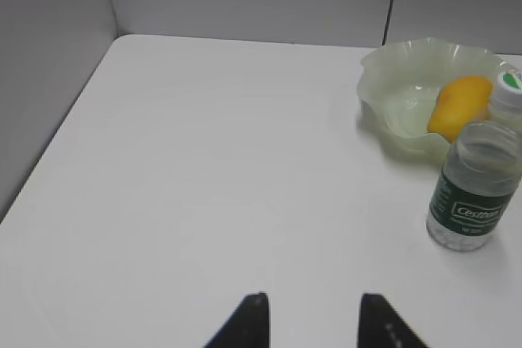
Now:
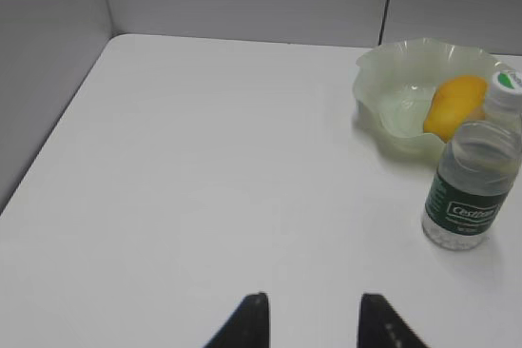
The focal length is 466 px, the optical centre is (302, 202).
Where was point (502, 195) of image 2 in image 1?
[508, 195]
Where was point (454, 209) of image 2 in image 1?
[459, 210]
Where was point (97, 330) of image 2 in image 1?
[101, 331]
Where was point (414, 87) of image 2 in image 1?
[418, 87]
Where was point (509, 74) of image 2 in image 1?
[514, 74]
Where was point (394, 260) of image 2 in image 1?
[398, 261]
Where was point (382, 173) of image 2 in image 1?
[386, 174]
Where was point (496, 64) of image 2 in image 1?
[501, 64]
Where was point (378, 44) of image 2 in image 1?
[382, 44]
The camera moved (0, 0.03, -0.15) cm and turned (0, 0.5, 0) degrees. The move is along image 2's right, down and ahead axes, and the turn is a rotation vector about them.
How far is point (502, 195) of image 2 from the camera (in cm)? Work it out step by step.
Match in image 1: (508, 195)
Lens distortion: small
Corrected for the turn = (508, 195) rotated by (0, -0.5, 0) degrees = (503, 195)
Parallax in x = 503 - 502 = 1 px, too small to triangulate
Depth by eye ≈ 39.2 cm
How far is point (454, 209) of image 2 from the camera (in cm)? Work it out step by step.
Match in image 1: (459, 210)
Lens distortion: small
Corrected for the turn = (459, 210) rotated by (0, -0.5, 0) degrees = (454, 210)
Parallax in y = 210 - 209 = 1 px, too small to triangulate
Depth by eye ≈ 40.4 cm
